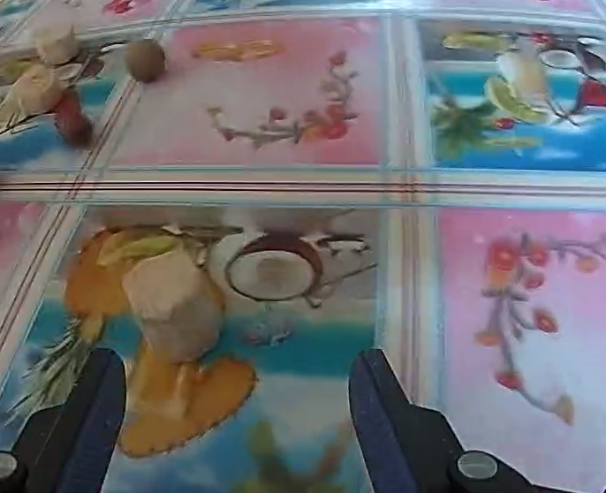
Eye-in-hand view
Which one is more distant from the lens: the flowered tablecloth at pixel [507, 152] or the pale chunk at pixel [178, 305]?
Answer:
The flowered tablecloth.
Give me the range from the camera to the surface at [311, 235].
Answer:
Approx. 195 mm.
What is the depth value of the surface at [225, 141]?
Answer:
Approx. 233 mm.
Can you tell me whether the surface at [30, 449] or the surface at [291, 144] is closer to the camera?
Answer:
The surface at [30, 449].
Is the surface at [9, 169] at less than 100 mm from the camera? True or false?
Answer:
False.
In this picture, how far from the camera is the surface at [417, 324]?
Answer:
Approx. 166 mm.
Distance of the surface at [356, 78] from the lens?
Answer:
Approx. 255 mm.
